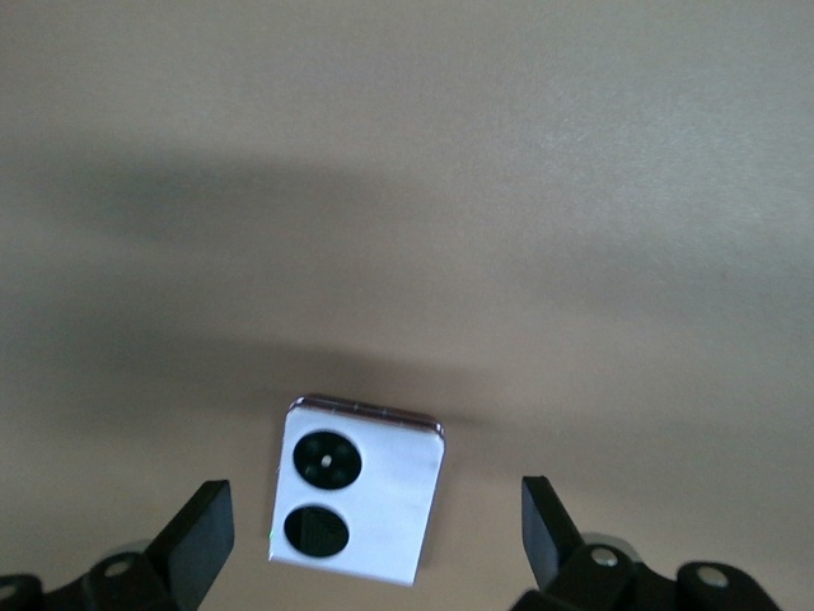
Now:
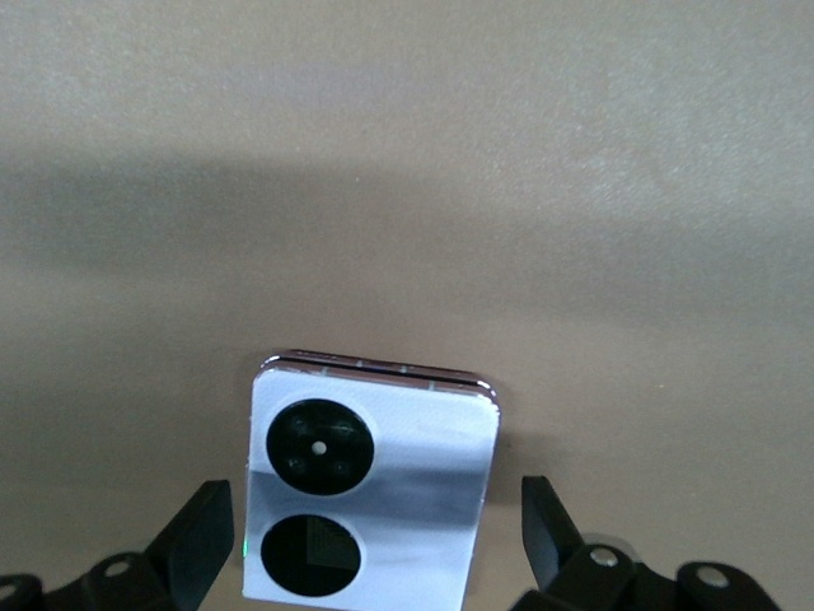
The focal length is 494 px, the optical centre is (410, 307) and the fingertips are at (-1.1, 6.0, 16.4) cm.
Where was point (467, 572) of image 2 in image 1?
[420, 547]
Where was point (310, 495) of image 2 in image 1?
[319, 491]
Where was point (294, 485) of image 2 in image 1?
[309, 484]
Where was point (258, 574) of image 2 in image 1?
[281, 541]
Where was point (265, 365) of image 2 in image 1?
[293, 405]
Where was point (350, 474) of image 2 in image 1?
[346, 478]
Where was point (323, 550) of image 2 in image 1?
[326, 527]
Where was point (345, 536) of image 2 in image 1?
[340, 518]
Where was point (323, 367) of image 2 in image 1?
[332, 408]
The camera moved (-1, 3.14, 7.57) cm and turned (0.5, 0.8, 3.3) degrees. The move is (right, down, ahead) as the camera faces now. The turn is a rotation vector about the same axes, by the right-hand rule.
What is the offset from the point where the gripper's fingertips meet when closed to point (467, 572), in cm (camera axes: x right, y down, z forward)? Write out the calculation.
In image 1: (420, 547)
Lens distortion: small
Without the rotation = (420, 547) rotated by (-0.5, -0.8, -3.3) degrees = (427, 551)
Parallax in x = 427 − 467 = -40 px
Pixels from centre = 427 − 410 = 17 px
Depth = (focal length × move right − pixels from centre × move ahead) ÷ parallax = (494 × (-1) − 17 × 7.57) ÷ (-40) = (-494 − 128.69) ÷ (-40) = -622.69 ÷ (-40) = 15.6 cm
Right of the camera = (x − centre x) × depth ÷ focal length = (467 − 410) × 15.6 ÷ 494 = 1.8 cm
Down from the camera = (y − centre y) × depth ÷ focal length = (572 − 307) × 15.6 ÷ 494 = 8.4 cm
Offset = (right, down, depth) − fingertips = (1.8, 8.4, 15.6) − (-1.1, 6.0, 16.4) = (2.9, 2.4, -0.8) cm
If I closed now, would that point be between the fingertips? no
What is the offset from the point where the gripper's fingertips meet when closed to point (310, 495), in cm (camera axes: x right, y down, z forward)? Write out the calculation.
In image 1: (319, 491)
Lens distortion: small
Without the rotation = (319, 491) rotated by (-0.5, -0.8, -3.3) degrees = (322, 502)
Parallax in x = 322 − 310 = 12 px
Pixels from centre = 322 − 410 = -88 px
Depth = (focal length × move right − pixels from centre × move ahead) ÷ parallax = (494 × (-1) − (-88) × 7.57) ÷ 12 = (-494 − (-666.16)) ÷ 12 = 172.16 ÷ 12 = 14.3 cm
Right of the camera = (x − centre x) × depth ÷ focal length = (310 − 410) × 14.3 ÷ 494 = -2.9 cm
Down from the camera = (y − centre y) × depth ÷ focal length = (495 − 307) × 14.3 ÷ 494 = 5.4 cm
Offset = (right, down, depth) − fingertips = (-2.9, 5.4, 14.3) − (-1.1, 6.0, 16.4) = (-1.8, -0.6, -2.1) cm
If I closed now, would that point be between the fingertips? yes
